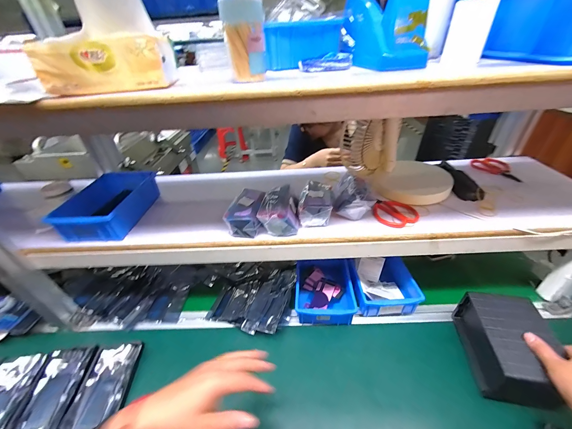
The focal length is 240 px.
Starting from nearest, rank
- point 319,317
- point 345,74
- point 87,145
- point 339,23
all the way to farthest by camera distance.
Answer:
point 345,74 < point 339,23 < point 319,317 < point 87,145

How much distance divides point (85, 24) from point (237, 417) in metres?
0.461

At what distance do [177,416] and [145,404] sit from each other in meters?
0.041

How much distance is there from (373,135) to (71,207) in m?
0.673

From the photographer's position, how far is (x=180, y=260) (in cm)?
50.7

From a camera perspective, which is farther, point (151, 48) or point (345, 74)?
point (345, 74)

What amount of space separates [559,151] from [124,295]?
8.850 feet

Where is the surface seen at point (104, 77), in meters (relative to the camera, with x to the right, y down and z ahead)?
(-0.203, -0.153, 0.270)

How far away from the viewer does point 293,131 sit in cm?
100.2

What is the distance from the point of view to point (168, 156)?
1592 mm

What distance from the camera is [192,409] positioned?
275mm

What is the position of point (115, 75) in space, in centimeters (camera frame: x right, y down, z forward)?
(-19.2, -15.6, 27.2)

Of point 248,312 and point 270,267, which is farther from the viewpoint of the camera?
point 270,267

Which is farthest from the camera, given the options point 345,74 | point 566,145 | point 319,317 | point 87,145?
point 566,145

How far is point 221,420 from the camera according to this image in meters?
0.277

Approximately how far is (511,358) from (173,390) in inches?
20.35

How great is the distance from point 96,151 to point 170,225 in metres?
0.403

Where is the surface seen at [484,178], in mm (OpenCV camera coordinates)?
(484, -87, 590)

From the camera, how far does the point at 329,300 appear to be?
1.936ft

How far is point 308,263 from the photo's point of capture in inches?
26.31

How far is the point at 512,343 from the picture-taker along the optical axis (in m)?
0.412

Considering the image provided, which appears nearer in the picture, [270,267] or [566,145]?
[270,267]

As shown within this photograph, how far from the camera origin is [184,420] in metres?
0.269
